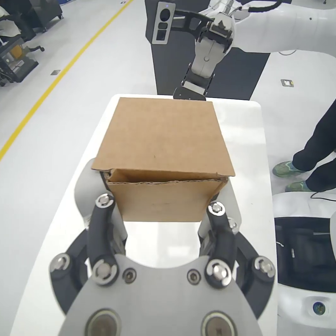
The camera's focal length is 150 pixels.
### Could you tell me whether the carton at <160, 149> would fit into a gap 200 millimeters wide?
yes

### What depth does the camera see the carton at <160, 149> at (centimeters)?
around 9.6 centimeters

